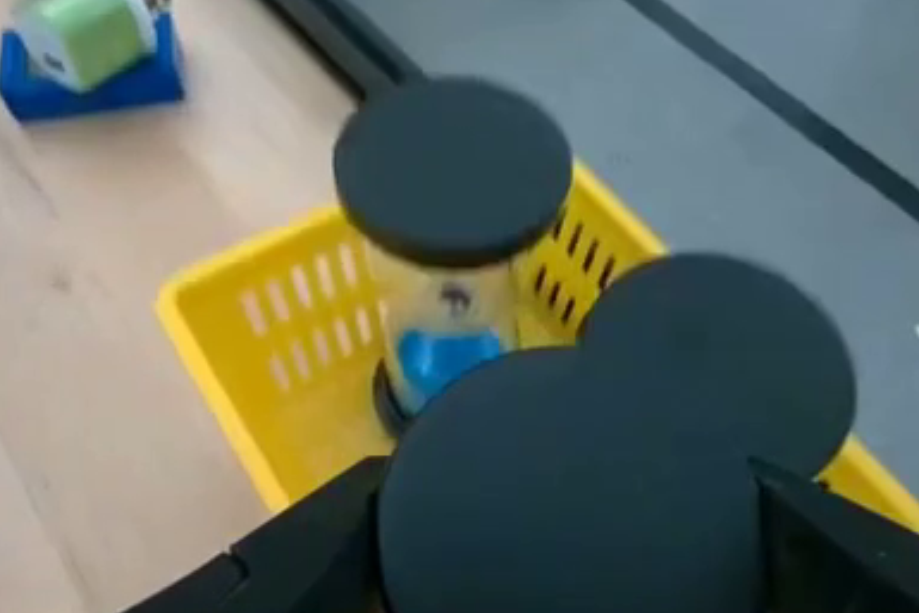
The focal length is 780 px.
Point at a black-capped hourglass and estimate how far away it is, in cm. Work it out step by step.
Location: (566, 547)
Endpoints: (431, 412), (762, 560)
Apparent size = √((762 - 431)² + (560 - 412)²) = 363 px
Actual size ≈ 4.3 cm
Depth = focal length × actual size / apparent size = 780 × 4.3 / 363 = 9.2 cm
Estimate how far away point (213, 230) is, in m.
0.263
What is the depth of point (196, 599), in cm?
6.5
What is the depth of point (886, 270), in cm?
132.2
